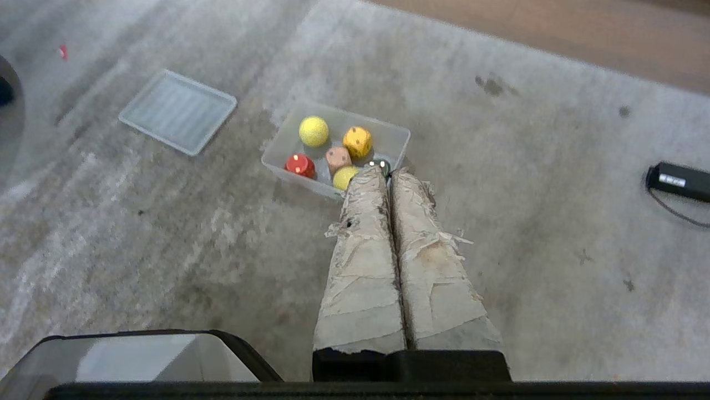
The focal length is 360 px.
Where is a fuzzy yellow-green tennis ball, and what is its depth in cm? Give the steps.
Pixel: (314, 126)
Endpoints: (313, 116), (313, 146)
Size in the image = 146 - 116 = 30 px
Actual size ≈ 6.7 cm
Depth = focal length * actual size / size in the image = 360 * 6.7 / 30 = 80.4 cm
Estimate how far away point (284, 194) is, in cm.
78.9
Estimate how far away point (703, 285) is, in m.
0.636
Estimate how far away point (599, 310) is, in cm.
62.7
